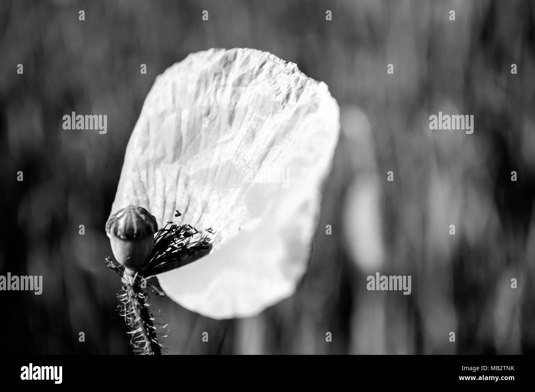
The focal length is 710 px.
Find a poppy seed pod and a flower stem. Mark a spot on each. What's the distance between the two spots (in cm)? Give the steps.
Poppy seed pod: at (131, 236), depth ≈ 11.9 cm
Flower stem: at (139, 317), depth ≈ 12.2 cm
Difference in the image plane ≈ 1.4 cm
Depth difference = 12.2 - 11.9 = 0.3 cm
Total distance = √(difference in the image plane² + depth difference²) = √(1.4² + 0.3²) = 1.4 cm
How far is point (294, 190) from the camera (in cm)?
11.9
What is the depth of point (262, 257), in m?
0.121
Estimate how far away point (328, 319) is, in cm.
17.5
